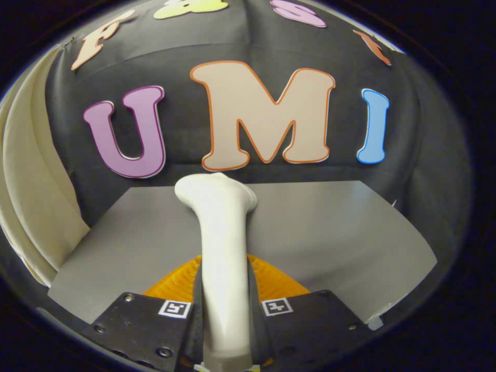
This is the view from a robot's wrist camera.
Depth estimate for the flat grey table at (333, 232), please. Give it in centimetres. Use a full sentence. The flat grey table at (333, 232) is at a depth of 22.5 centimetres.
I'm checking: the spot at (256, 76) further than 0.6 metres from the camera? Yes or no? no
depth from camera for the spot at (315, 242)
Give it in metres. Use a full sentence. The z-distance from the camera to the spot at (315, 242) is 0.207 metres.
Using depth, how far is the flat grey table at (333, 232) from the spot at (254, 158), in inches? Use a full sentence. The vector from the flat grey table at (333, 232) to the spot at (254, 158) has a length of 12.0 inches.
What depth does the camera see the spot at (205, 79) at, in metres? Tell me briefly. The depth of the spot at (205, 79) is 0.315 metres.
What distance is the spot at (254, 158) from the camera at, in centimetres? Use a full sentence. The range from the camera to the spot at (254, 158) is 45.6 centimetres.
